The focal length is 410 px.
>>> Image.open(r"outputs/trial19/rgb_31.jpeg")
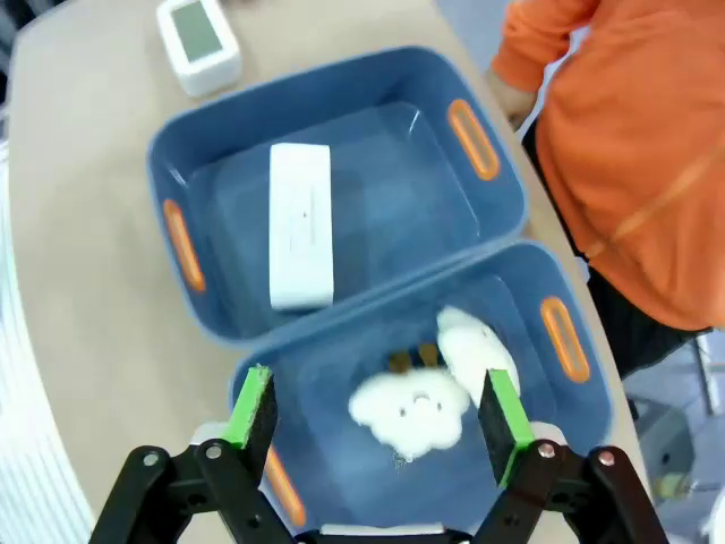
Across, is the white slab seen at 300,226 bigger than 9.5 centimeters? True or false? False.
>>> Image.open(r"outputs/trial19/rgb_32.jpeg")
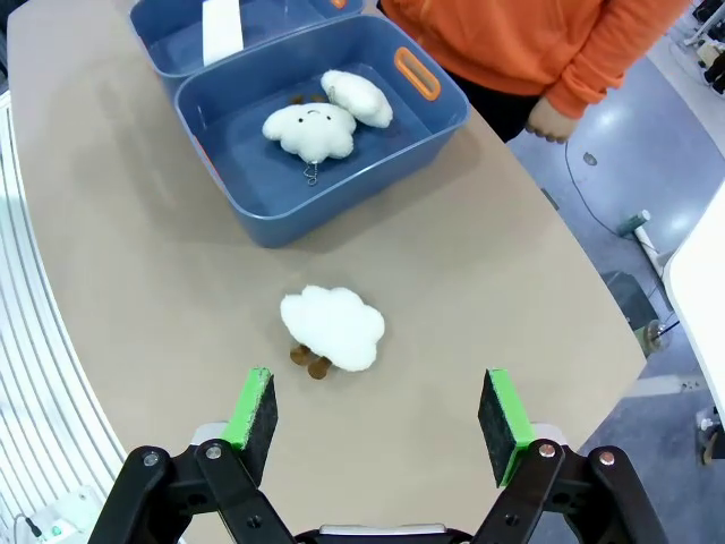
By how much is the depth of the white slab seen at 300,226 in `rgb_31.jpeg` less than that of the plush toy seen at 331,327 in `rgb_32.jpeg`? 7.8 centimeters.
